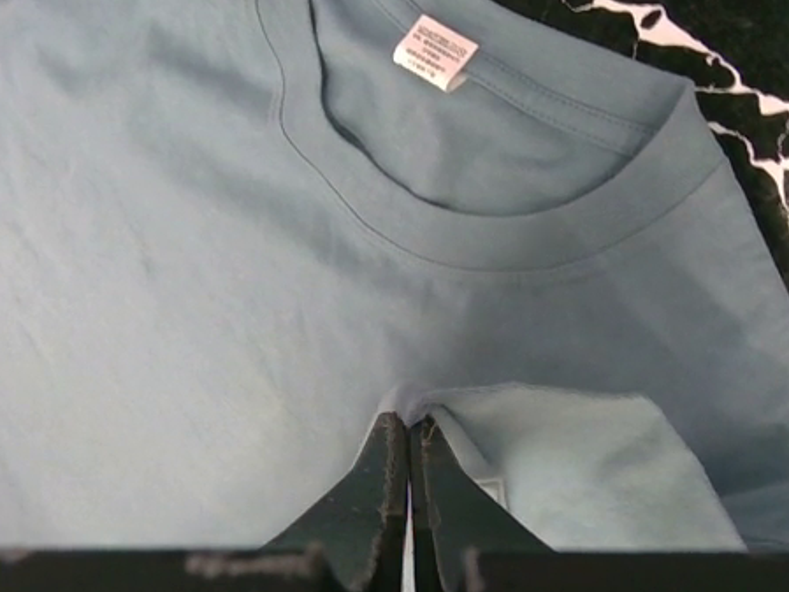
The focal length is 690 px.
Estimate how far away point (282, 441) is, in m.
0.353
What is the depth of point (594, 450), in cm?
23.5
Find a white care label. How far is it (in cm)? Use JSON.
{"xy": [431, 51], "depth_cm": 24.5}
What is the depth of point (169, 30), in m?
0.306
